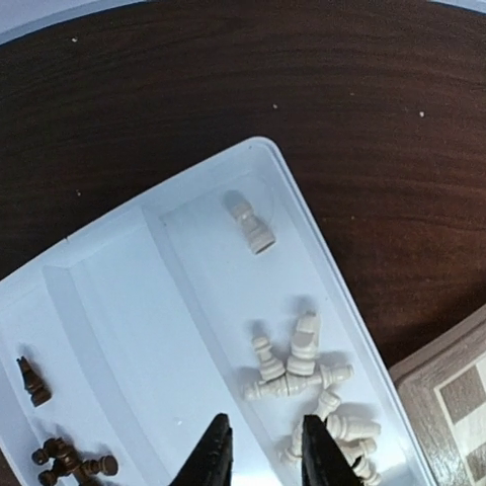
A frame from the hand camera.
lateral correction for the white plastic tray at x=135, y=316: left
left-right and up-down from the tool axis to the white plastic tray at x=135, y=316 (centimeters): 8.8 left / 4.0 down
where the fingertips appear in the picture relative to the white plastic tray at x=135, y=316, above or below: below
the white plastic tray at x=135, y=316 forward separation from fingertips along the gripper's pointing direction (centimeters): 11.4
